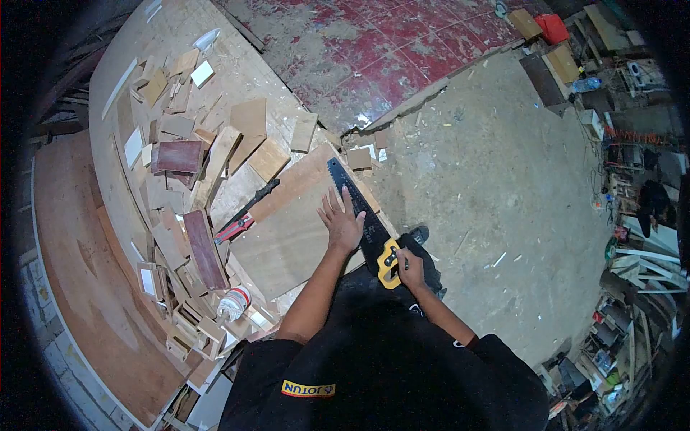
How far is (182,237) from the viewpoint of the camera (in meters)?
0.615

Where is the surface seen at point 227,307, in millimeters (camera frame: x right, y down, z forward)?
(-396, 259, 559)

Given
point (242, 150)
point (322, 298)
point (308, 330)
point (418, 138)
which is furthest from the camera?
point (418, 138)

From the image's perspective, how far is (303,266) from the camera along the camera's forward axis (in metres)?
0.647

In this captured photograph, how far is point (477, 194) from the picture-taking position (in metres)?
1.345

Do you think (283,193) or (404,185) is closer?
(283,193)

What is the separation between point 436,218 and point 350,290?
0.991m

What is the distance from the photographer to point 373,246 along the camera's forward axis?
62.6cm

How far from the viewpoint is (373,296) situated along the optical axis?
52.6 centimetres

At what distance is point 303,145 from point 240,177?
224 millimetres

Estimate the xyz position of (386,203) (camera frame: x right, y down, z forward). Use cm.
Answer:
(18.6, -12.1, 139.1)

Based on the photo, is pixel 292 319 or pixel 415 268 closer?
pixel 292 319

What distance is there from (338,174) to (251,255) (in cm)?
36.9

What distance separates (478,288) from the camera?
153.6 cm

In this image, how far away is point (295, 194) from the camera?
24.12 inches

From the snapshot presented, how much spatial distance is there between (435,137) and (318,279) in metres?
1.166

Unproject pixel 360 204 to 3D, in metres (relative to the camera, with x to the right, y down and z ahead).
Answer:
(0.008, -0.050, 0.598)

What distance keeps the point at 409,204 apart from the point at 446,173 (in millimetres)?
312

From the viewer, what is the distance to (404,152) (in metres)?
1.276

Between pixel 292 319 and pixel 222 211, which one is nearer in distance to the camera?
pixel 292 319

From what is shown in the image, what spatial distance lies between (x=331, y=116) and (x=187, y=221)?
90.2cm

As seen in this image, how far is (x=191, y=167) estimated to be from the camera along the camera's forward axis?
50.0 cm

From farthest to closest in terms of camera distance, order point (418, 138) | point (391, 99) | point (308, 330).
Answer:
point (418, 138)
point (391, 99)
point (308, 330)
